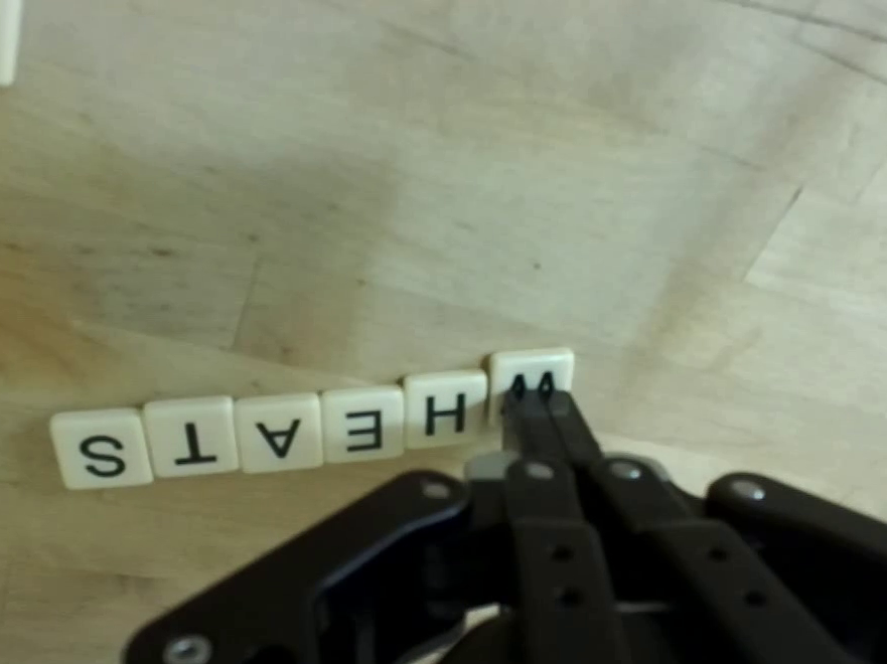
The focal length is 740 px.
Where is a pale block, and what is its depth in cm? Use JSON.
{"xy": [277, 421], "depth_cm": 16.2}
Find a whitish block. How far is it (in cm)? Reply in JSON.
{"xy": [102, 454], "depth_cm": 15.9}
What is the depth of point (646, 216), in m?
0.153
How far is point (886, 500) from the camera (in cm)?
21.6
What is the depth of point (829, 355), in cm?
18.2
